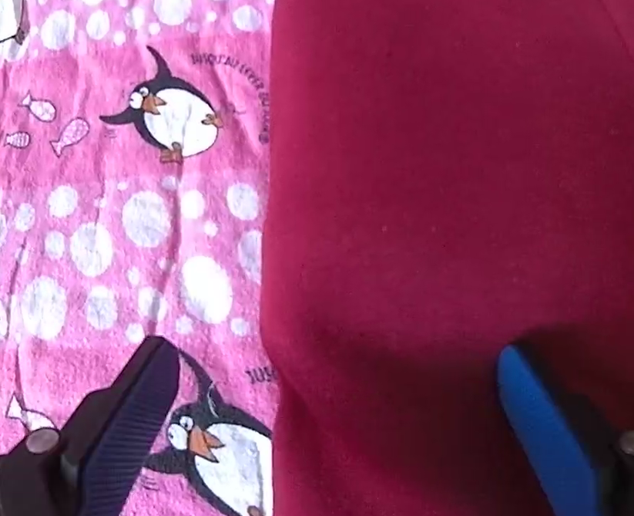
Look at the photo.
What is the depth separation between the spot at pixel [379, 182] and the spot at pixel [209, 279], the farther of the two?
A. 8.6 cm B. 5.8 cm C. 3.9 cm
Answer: C
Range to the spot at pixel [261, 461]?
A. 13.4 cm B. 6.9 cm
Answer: A
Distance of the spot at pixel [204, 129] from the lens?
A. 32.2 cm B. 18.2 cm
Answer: B
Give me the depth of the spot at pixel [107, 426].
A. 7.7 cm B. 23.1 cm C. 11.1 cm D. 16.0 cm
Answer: A
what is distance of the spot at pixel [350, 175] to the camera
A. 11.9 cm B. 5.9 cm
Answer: A
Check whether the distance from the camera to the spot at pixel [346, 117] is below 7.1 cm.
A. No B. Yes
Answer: A
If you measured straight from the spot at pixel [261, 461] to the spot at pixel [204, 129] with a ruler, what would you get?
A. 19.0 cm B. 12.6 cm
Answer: B
